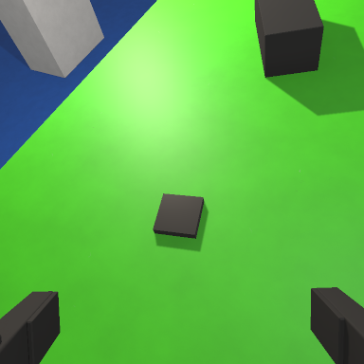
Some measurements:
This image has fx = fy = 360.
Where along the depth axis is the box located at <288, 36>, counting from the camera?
Approx. 50.0cm
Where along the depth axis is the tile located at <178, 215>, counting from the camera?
Approx. 43.1cm
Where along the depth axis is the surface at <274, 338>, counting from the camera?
Approx. 34.6cm
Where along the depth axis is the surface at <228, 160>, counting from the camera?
Approx. 47.7cm
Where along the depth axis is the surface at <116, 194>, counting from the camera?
Approx. 47.8cm
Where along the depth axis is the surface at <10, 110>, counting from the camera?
Approx. 221.3cm
